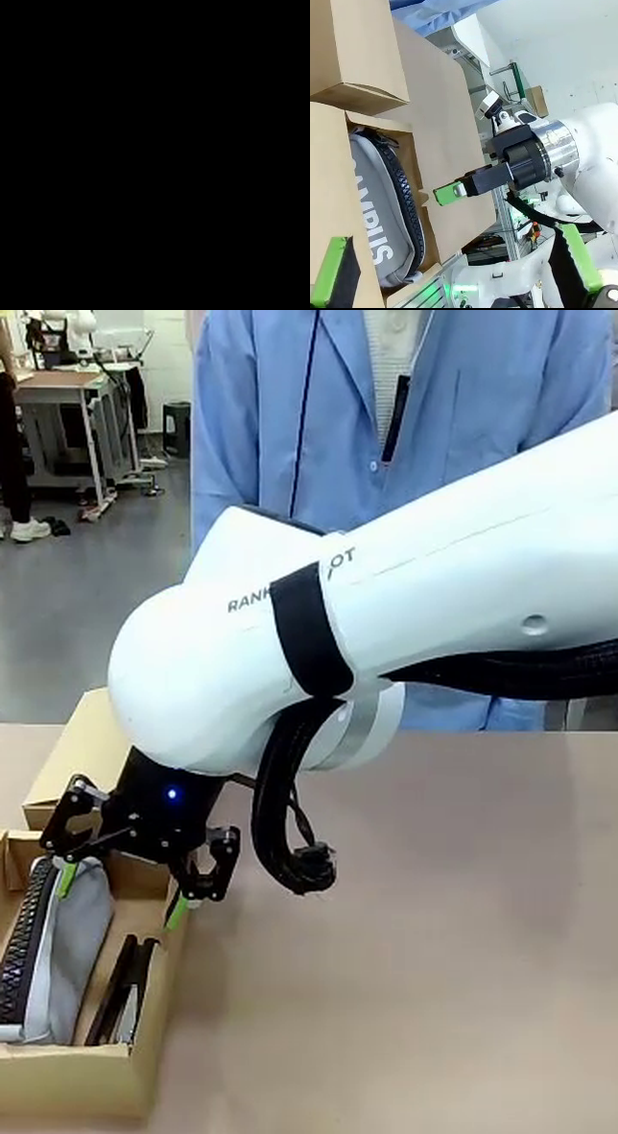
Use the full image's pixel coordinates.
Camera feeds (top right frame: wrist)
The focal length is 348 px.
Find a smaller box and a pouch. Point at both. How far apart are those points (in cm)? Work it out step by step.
Smaller box: at (337, 39), depth ≈ 41.1 cm
Pouch: at (382, 222), depth ≈ 45.1 cm
Offset across the image ≈ 24.0 cm
Depth offset = 45.1 - 41.1 = 4.0 cm
Straight-line distance = √(offset across the image² + depth offset²) = √(24.0² + 4.0²) = 24.3 cm
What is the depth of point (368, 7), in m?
0.495
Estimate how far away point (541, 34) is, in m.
3.208
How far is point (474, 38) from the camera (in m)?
1.674
